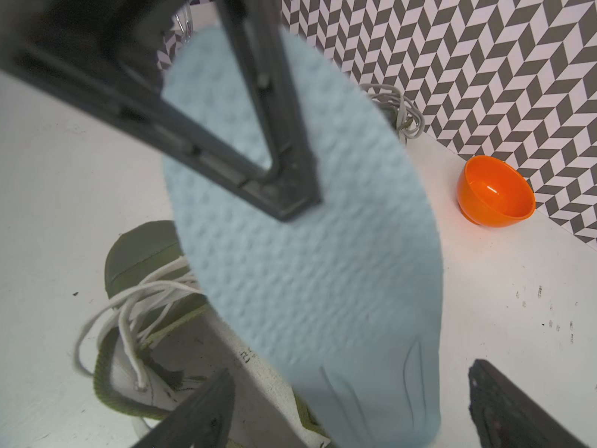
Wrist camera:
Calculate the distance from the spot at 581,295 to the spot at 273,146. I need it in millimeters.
543 millimeters
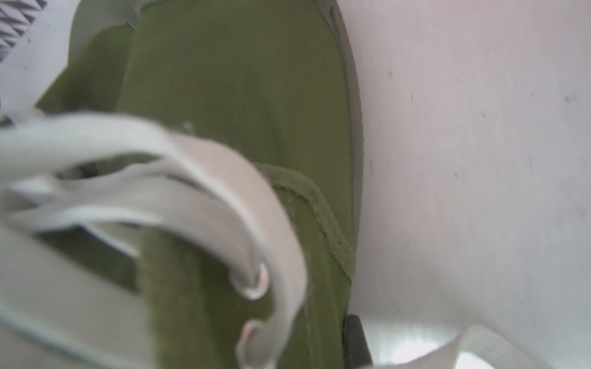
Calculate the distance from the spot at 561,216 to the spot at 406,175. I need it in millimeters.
52 millimeters
